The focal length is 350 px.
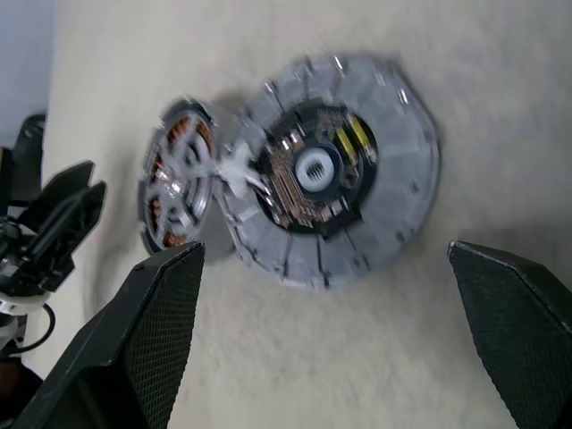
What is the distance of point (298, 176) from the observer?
14.3 centimetres

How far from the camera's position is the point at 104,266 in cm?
34.4

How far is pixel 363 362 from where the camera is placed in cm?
12.9

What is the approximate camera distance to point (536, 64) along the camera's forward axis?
99 mm

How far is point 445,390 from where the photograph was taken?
0.11 metres

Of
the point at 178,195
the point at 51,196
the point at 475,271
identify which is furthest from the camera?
the point at 51,196

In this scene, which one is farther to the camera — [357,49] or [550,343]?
[357,49]

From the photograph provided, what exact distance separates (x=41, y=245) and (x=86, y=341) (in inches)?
9.06

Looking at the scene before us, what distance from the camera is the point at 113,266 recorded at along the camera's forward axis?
0.33m

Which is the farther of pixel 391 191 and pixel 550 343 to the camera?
pixel 391 191

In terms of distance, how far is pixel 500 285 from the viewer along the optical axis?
0.08m

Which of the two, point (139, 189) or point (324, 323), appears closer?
point (324, 323)

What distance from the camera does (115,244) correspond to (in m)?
0.33

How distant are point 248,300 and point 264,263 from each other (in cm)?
4.5

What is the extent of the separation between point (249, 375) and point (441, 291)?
109 mm

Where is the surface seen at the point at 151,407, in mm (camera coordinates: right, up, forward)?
(-24, -35, 64)

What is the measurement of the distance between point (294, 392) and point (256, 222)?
0.08m

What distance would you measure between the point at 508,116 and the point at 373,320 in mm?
79

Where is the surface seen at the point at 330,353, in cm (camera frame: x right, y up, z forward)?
(2.0, -5.5, 14.1)

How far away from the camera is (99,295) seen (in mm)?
346

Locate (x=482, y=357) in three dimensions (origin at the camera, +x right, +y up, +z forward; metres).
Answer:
(0.049, -0.034, 0.085)

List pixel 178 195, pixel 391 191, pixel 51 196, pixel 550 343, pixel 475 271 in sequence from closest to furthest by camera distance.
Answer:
pixel 550 343 → pixel 475 271 → pixel 391 191 → pixel 178 195 → pixel 51 196
